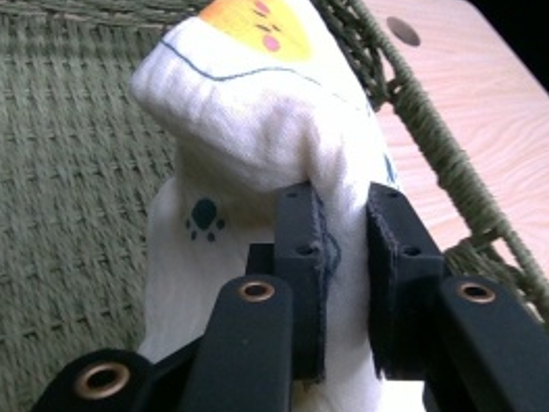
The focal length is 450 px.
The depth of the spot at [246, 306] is 6.6 centimeters.
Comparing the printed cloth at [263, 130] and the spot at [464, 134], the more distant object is the spot at [464, 134].
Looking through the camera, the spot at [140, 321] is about 22.1 centimeters away.
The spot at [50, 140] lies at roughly 24.8 centimeters from the camera.
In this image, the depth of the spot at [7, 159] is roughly 23.3 centimeters.
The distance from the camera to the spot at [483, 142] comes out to 46.9 centimeters.
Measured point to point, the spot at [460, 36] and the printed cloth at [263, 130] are 59.2 centimeters apart.
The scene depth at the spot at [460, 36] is 59.1 centimeters.
